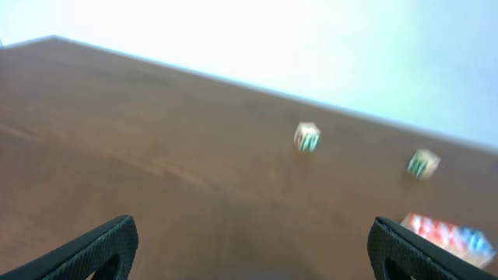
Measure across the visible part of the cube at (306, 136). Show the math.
Physical span ≈ 4.2 cm
Opposite edges: (294, 136), (319, 136)
Span in the image = 319 - 294 = 25 px
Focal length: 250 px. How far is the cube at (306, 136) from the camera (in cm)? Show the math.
Distance from the camera = focal length · physical span / span in the image = 250 · 4.2 / 25 = 42.0 cm
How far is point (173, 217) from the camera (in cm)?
27.1
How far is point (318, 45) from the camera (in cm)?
56.8
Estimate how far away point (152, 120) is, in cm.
40.9
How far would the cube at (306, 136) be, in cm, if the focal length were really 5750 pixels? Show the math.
Distance from the camera = focal length · physical span / span in the image = 5750 · 4.2 / 25 = 966.0 cm
